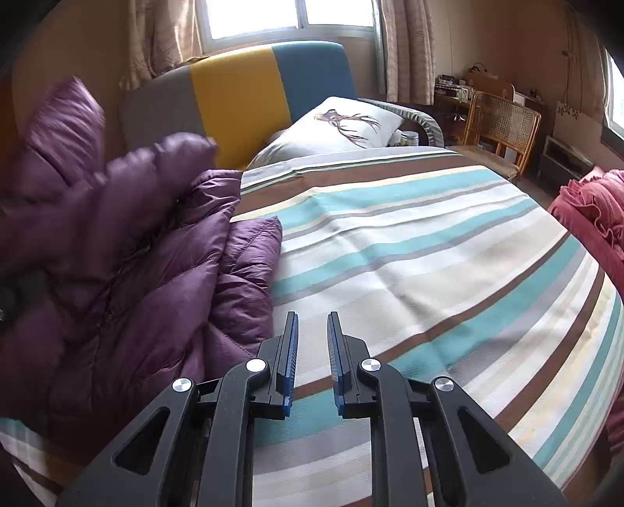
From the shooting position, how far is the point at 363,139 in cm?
63.9

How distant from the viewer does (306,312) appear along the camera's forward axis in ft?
0.576

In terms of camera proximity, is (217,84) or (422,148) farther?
(217,84)

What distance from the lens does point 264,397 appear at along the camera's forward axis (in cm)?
6.3

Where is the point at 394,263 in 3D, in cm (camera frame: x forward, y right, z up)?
(20.0, 7.0, -0.6)

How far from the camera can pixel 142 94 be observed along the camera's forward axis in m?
0.623

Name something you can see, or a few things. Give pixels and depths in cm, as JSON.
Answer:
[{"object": "striped bed", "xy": [429, 250], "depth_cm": 20.9}, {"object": "headboard", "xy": [242, 90], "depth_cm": 78.7}]

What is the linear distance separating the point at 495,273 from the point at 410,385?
179mm

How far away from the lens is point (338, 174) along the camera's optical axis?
32.2 centimetres

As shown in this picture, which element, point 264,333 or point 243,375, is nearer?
point 243,375

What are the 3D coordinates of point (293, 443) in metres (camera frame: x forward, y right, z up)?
(0.109, -0.012, -0.109)

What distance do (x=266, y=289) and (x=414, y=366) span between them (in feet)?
0.373

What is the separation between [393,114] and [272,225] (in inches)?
31.48

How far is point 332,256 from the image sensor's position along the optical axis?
0.212 meters

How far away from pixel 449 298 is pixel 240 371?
165mm

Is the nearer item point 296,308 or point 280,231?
point 296,308

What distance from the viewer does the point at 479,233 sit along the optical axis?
0.220 m

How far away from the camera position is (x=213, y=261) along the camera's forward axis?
0.156 m
